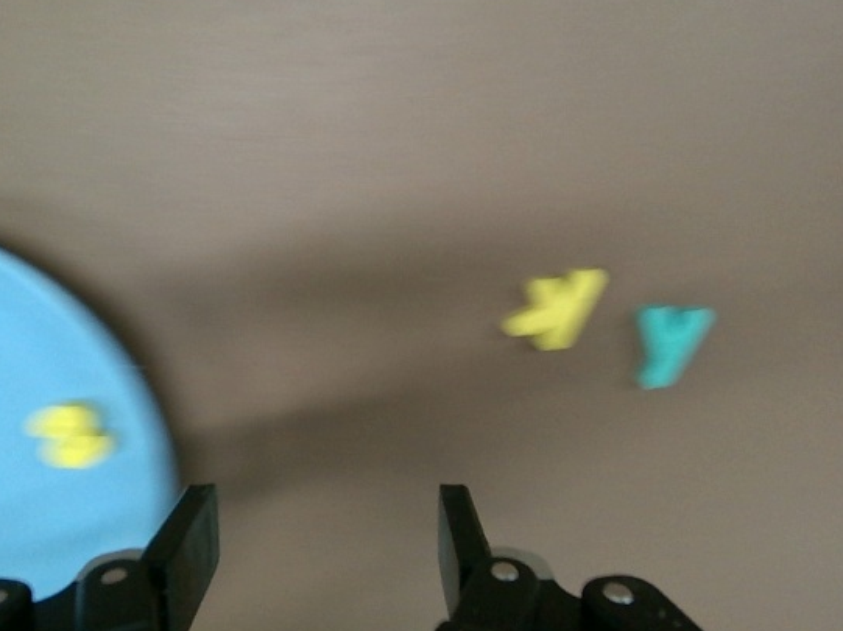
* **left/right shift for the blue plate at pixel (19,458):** left: 11.8 cm
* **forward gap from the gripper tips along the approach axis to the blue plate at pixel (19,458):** 5.7 cm
